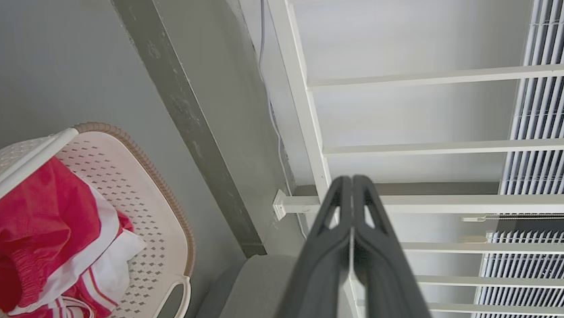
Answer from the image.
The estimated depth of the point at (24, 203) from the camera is 38 centimeters.
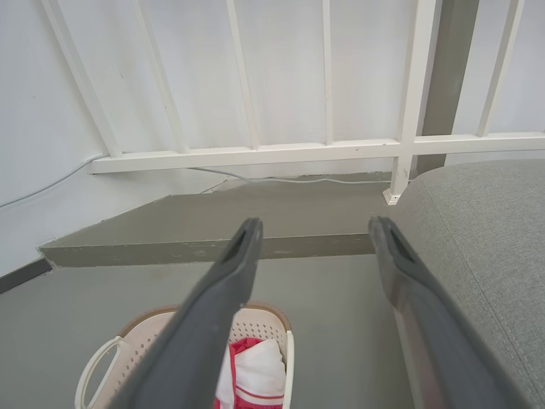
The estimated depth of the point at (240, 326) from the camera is 52 centimeters.
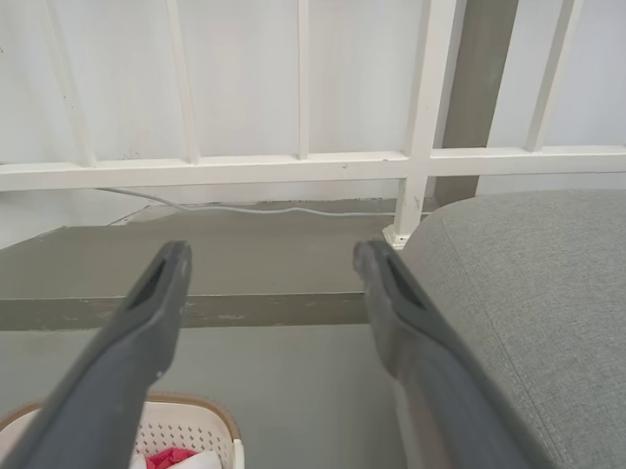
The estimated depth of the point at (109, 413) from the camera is 7 centimeters.
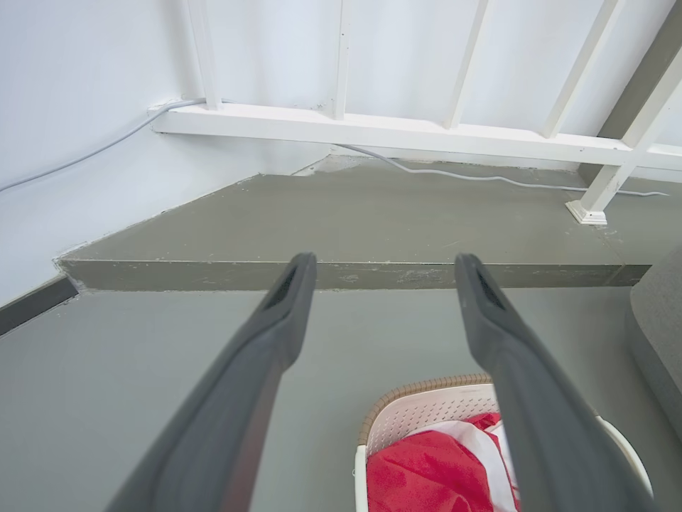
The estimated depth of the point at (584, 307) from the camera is 65 centimeters.
